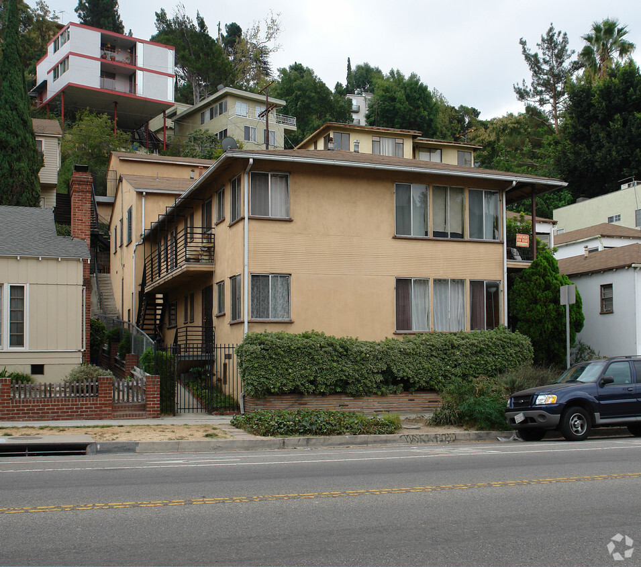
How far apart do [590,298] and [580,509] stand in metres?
21.1

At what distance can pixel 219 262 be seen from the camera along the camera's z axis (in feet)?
76.2

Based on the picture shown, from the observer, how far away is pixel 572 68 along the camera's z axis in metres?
71.0

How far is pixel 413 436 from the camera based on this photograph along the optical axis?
51.9ft

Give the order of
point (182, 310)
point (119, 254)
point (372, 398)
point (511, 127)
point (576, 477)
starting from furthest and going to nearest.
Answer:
point (511, 127)
point (119, 254)
point (182, 310)
point (372, 398)
point (576, 477)

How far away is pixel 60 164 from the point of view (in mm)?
47250

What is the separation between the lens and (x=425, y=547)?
20.4 ft

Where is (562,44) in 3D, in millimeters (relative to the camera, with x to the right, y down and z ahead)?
(24404, -24032, 71750)

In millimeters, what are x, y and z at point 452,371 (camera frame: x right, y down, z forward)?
(3864, 2592, 20922)

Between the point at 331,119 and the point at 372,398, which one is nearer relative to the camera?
the point at 372,398

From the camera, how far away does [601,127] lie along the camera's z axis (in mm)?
52812

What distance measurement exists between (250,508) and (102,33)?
2310 inches

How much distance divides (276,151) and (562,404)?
11217 mm

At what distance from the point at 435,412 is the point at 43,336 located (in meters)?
11.1

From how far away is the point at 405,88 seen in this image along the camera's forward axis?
7025 centimetres

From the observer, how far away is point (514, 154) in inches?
2542

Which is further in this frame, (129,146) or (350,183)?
(129,146)

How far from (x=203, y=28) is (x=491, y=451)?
69432mm

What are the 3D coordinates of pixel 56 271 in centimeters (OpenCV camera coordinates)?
(-760, -34, 2047)

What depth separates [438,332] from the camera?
72.1ft

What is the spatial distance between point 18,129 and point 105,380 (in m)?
26.5

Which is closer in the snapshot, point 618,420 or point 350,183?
point 618,420

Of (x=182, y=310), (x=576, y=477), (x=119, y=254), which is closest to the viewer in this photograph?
(x=576, y=477)
